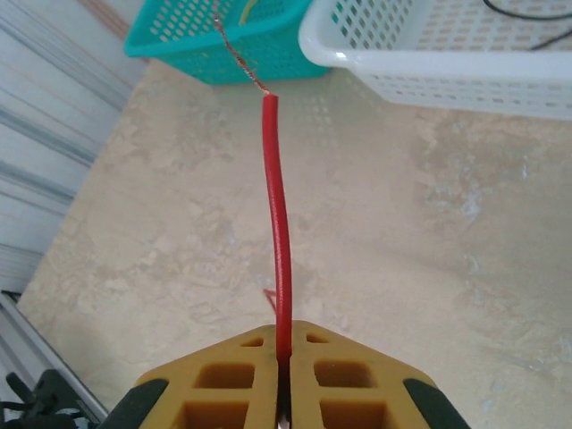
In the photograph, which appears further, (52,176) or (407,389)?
(52,176)

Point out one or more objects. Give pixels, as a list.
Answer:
- red cable (277, 206)

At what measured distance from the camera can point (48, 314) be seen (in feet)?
1.56

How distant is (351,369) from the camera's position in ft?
0.24

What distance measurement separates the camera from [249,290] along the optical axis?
33.3 centimetres

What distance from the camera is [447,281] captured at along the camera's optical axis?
0.25 metres

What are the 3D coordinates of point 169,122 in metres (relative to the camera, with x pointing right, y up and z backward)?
(-0.162, 0.126, -0.495)

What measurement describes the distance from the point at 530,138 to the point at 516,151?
0.01 m

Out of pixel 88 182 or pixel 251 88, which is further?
pixel 88 182

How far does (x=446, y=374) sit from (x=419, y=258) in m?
0.08

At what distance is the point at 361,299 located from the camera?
0.28 m

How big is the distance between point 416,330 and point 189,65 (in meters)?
0.36

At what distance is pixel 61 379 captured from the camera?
40.3cm

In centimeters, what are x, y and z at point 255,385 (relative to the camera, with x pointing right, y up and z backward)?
(-0.5, -3.1, -6.3)

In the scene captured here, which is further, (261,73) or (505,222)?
(261,73)

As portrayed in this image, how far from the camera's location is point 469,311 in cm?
24.0

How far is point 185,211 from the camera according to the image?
16.29 inches

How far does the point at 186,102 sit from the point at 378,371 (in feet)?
1.61
